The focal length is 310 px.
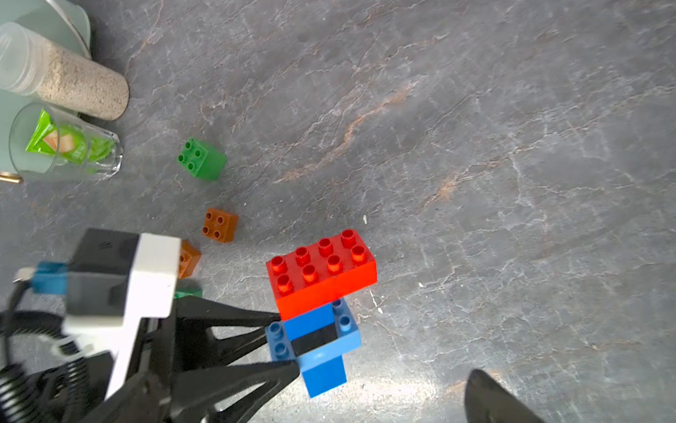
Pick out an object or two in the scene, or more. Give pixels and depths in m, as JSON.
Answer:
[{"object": "brown brick", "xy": [221, 224], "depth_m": 0.348}, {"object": "green brick", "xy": [202, 159], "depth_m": 0.336}, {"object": "green packet", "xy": [63, 146], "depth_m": 0.325}]

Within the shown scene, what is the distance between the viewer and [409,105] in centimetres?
32.8

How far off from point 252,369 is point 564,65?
1.157 ft

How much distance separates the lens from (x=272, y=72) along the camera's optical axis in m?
0.360

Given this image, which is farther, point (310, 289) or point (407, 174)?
point (407, 174)

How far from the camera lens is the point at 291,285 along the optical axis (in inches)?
7.53

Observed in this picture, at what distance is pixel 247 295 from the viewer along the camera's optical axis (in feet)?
1.198

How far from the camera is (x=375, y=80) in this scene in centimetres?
33.5

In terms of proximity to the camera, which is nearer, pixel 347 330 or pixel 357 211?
pixel 347 330

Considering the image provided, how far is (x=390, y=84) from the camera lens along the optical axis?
1.089 ft

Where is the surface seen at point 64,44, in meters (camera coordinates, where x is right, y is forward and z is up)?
(-0.342, 0.359, 0.195)

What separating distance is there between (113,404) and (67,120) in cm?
39.5

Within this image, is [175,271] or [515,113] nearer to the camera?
[175,271]

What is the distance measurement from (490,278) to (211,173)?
316 mm

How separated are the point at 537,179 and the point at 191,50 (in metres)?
0.414

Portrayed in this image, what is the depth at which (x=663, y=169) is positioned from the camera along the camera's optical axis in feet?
0.934

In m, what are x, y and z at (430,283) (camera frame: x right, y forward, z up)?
(0.091, 0.322, -0.067)

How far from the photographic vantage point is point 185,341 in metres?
0.216
